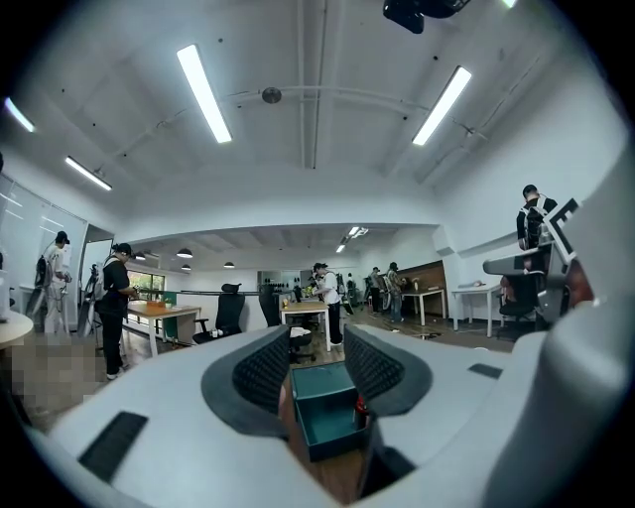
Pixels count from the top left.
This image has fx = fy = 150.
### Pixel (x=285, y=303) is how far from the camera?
2.46 meters

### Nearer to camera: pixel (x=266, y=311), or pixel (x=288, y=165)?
pixel (x=266, y=311)

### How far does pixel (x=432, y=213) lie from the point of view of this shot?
2.70 meters

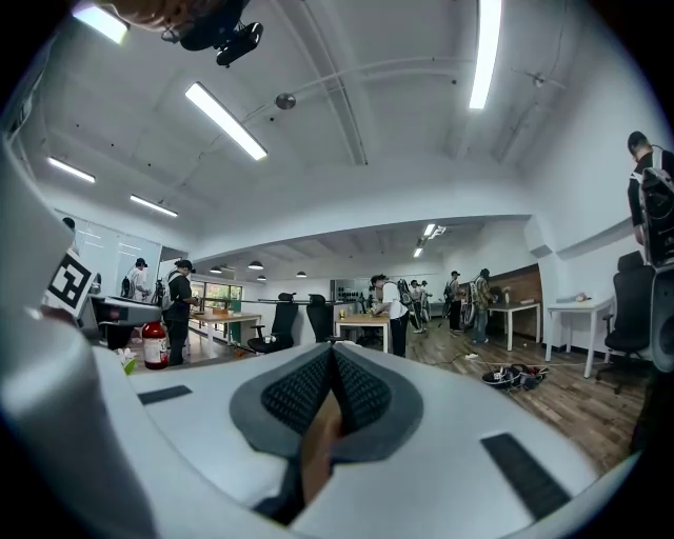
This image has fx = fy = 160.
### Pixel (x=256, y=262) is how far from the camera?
5.33 meters

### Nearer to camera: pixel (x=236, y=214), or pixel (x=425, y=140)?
pixel (x=425, y=140)

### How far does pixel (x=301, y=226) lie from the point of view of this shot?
2.76 meters

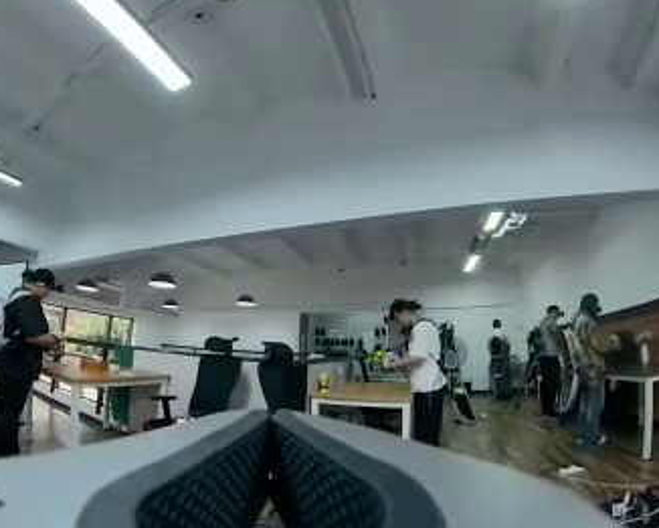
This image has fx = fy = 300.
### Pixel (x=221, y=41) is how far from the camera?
2.19 meters

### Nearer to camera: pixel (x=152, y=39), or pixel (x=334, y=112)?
pixel (x=152, y=39)

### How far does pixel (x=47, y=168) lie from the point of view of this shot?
3.59 meters

